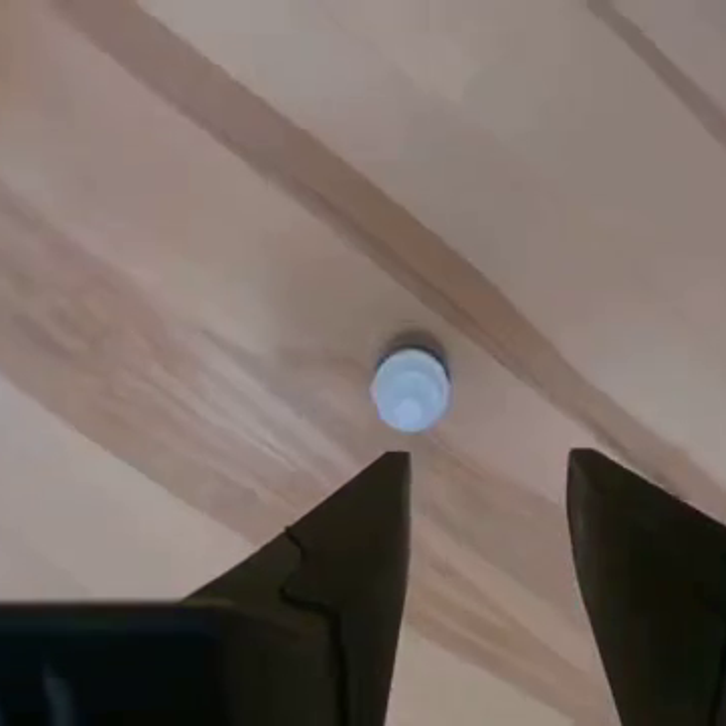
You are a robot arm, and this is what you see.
Q1. Tool tip moves 8 cm along its heading. Still short of the white-capped food coloring bottle afterwards?
(A) Yes
(B) No
A1. B

Q2. Lateral offset direction of the white-capped food coloring bottle relative to the TCP: left or right?
(A) left
(B) right
A2. A

